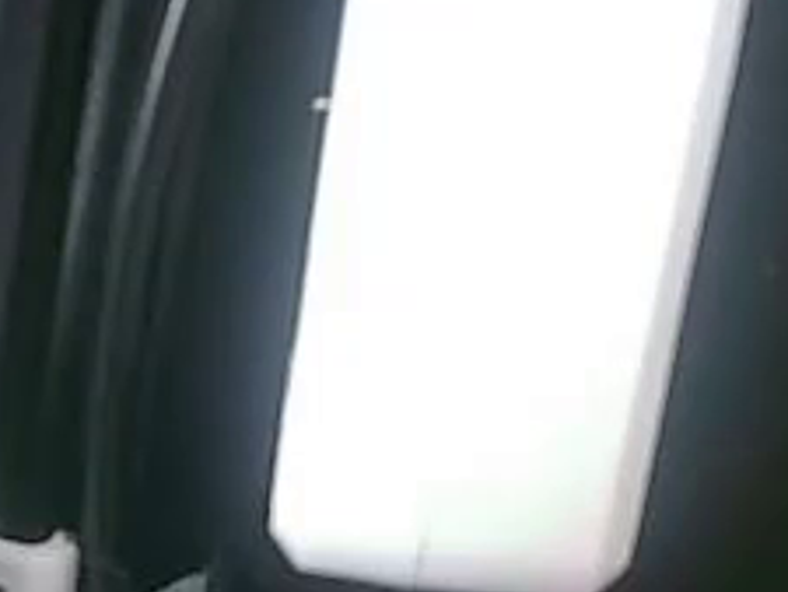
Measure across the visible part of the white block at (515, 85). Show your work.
Physical size ≈ 2.0 cm
Edge pixels: (337, 55), (723, 122)
Apparent size = √((723 − 337)² + (122 − 55)²) = 392 px
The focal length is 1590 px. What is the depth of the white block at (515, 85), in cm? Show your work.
Depth = focal length × physical size ÷ apparent size = 1590 × 2.0 ÷ 392 = 8.1 cm
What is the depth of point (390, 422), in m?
0.085
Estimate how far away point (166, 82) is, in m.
0.104
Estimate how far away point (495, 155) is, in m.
0.082
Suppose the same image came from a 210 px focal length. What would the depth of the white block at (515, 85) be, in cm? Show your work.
Depth = focal length × physical size ÷ apparent size = 210 × 2.0 ÷ 392 = 1.1 cm
